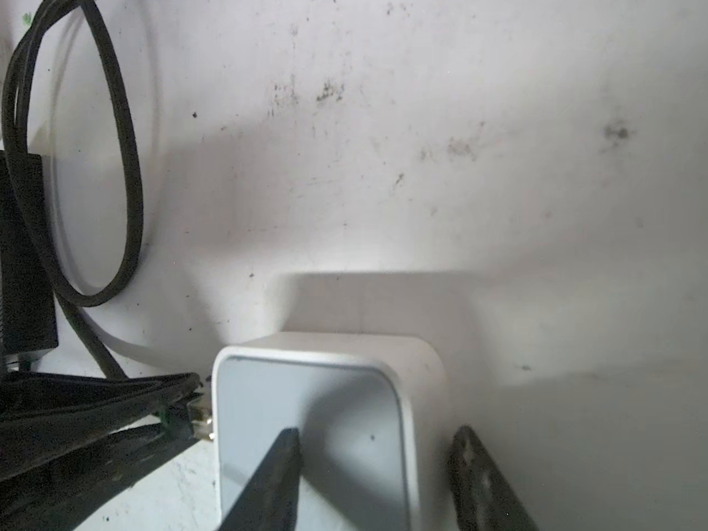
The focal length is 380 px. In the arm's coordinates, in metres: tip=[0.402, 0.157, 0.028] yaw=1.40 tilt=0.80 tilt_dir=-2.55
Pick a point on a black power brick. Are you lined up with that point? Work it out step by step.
Black power brick: pixel (13, 281)
Going straight down, the gripper lands at: (374, 447)
Gap right in the image ≈ -0.290 m
Gap up in the image ≈ 0.033 m
Image right, in the arm's axes = (cos(yaw), sin(yaw)) = (cos(1.40), sin(1.40)) = (0.170, 0.985)
Image up, in the arm's axes = (-sin(yaw), cos(yaw)) = (-0.985, 0.170)
Move = gap right × image right + gap up × image up = -0.290 × (0.170, 0.985) + 0.033 × (-0.985, 0.170) = (-0.082, -0.280) m
New position = tip + move = (0.402, 0.157) + (-0.082, -0.280) = (0.320, -0.123) m
Distance to move = √((-0.082)² + (-0.280)²) = 0.292 m
Lined up (within 0.02 m)? 0.292 ≥ 0.02, so no
